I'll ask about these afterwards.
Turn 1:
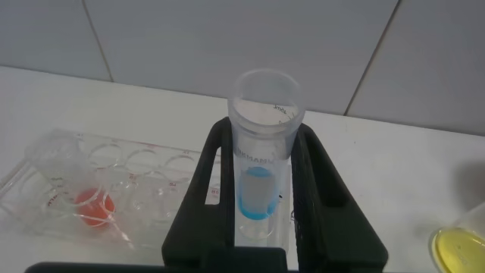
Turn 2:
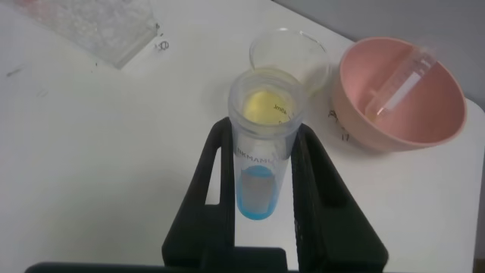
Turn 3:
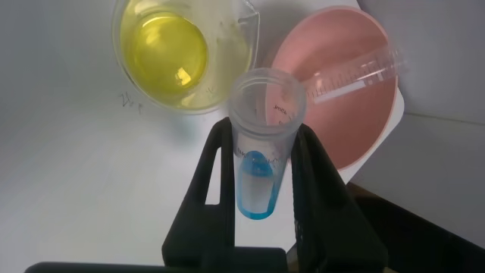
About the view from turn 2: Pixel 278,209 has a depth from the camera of 10.7 in.
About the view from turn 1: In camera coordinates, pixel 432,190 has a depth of 12.1 in.
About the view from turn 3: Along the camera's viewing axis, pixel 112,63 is 8.3 in out.
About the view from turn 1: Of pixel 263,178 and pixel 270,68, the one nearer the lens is pixel 263,178.
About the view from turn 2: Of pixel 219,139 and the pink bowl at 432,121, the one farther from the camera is the pink bowl at 432,121.
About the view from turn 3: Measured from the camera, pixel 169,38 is 8.7 in away.
